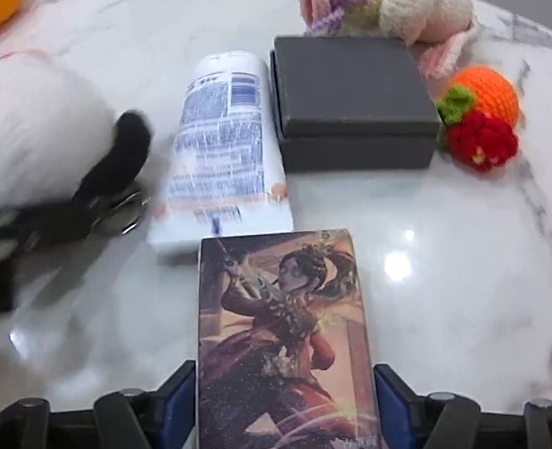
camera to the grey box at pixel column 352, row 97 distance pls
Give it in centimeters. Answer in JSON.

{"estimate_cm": 20.1}

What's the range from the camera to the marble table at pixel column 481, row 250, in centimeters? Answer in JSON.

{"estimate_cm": 19.4}

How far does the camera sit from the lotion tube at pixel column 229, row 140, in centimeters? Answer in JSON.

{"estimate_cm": 19.0}

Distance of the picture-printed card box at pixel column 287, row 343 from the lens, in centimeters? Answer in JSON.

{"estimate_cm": 12.6}

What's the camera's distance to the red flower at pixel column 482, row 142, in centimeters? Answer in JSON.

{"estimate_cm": 20.3}

